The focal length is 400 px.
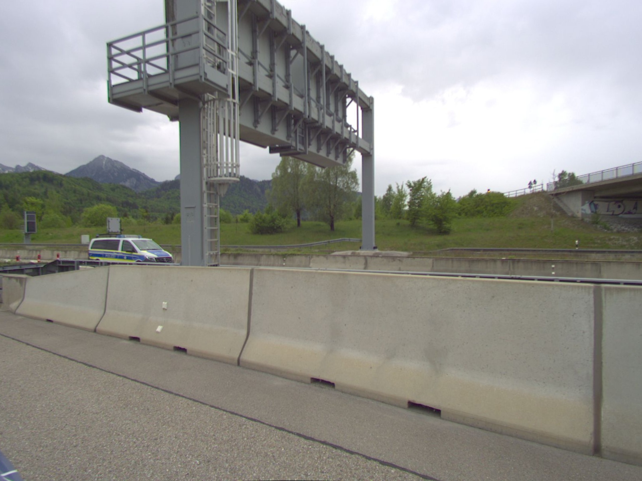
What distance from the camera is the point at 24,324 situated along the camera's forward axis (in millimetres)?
7465

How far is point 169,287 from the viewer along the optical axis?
586 centimetres

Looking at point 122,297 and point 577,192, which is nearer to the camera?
point 122,297

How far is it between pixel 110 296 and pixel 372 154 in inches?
729

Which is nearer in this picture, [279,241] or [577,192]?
[279,241]

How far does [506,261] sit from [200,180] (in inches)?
628

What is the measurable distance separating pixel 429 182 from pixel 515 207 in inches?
495

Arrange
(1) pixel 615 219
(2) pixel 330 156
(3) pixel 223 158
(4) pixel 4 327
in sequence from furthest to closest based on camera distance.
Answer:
(1) pixel 615 219 > (2) pixel 330 156 > (3) pixel 223 158 > (4) pixel 4 327

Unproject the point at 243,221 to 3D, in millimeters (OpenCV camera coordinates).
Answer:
(-13915, -3439, 71076)

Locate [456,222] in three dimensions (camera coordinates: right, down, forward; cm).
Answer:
(1617, -215, 4946)

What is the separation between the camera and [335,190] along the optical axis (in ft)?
162

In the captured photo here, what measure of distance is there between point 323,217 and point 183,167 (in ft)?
138

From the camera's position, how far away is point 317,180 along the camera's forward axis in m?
50.1

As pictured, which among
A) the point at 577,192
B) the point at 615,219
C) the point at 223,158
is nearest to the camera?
the point at 223,158

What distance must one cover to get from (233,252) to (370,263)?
1035cm

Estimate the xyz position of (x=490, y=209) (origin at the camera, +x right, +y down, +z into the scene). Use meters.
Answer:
(24.42, -4.38, 59.85)

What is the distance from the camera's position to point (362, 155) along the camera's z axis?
75.3 ft

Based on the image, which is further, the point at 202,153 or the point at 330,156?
the point at 330,156

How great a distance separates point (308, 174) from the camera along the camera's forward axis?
51045 millimetres

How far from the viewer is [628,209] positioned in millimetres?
52643

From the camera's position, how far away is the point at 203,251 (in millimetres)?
9253

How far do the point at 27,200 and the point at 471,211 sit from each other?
3003 inches

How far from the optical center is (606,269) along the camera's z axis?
1833 centimetres
